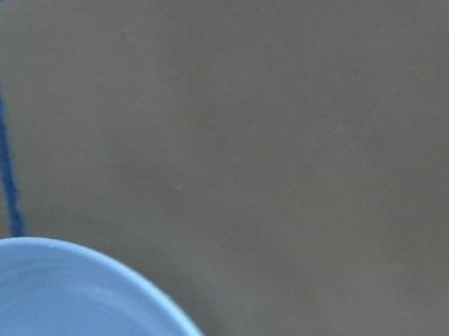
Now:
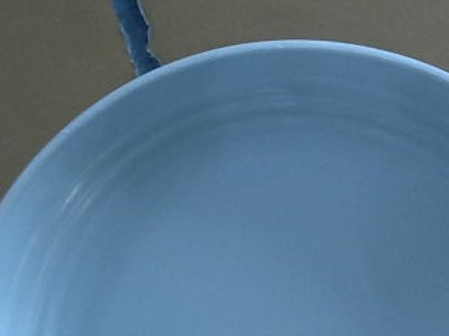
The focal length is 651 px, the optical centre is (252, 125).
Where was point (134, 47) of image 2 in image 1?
[8, 202]
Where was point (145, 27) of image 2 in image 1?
[15, 190]
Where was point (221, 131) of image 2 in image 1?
[42, 281]
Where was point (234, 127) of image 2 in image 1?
[49, 280]
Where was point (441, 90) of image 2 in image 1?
[152, 296]
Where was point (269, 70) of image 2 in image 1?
[57, 255]
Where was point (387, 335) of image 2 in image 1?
out of view
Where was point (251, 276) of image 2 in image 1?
out of view
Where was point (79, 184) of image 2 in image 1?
out of view
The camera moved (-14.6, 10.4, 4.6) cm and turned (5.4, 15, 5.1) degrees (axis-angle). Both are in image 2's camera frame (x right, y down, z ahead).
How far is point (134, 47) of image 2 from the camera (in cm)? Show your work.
Match in image 1: (8, 202)
Lens distortion: small
Without the rotation = (8, 202) rotated by (-5.4, -15, -5.1) degrees = (-208, 316)
Shift in x = -208 − 134 = -342 px
Pixels from centre = -208 − 252 = -460 px
Depth = (focal length × move right − pixels from centre × move ahead) ÷ shift = (651 × (-14.6) − (-460) × 4.6) ÷ (-342) = (-9504.6 − (-2116)) ÷ (-342) = -7388.6 ÷ (-342) = 21.6 cm
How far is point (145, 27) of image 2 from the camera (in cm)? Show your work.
Match in image 1: (15, 190)
Lens distortion: small
Without the rotation = (15, 190) rotated by (-5.4, -15, -5.1) degrees = (-199, 300)
Shift in x = -199 − 145 = -344 px
Pixels from centre = -199 − 252 = -451 px
Depth = (focal length × move right − pixels from centre × move ahead) ÷ shift = (651 × (-14.6) − (-451) × 4.6) ÷ (-344) = (-9504.6 − (-2074.6)) ÷ (-344) = -7430 ÷ (-344) = 21.6 cm
